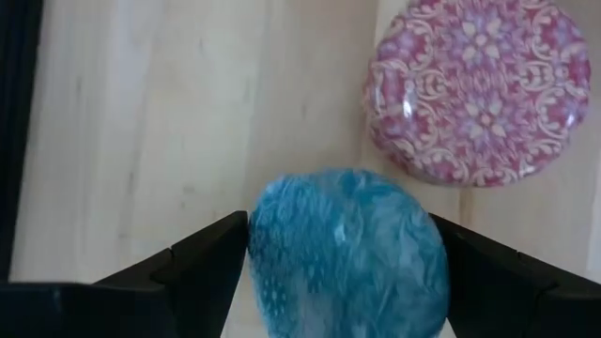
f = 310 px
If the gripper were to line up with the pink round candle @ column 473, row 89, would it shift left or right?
right

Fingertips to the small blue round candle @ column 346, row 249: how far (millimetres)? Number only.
31

